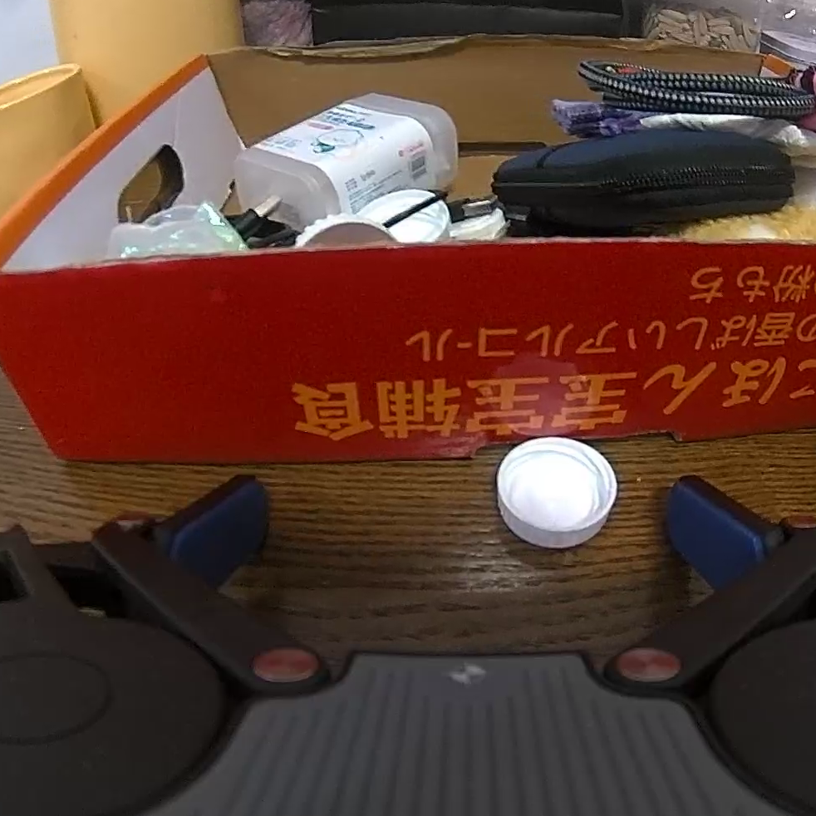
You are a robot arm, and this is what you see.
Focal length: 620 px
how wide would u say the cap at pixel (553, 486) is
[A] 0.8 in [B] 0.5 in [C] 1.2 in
C
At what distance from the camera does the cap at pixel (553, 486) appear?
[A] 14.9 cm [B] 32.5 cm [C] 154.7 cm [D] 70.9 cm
A
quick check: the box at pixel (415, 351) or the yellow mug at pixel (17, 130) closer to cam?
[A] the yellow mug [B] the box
B
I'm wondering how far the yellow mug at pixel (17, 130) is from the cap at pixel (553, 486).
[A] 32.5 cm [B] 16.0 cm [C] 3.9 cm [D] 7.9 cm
A
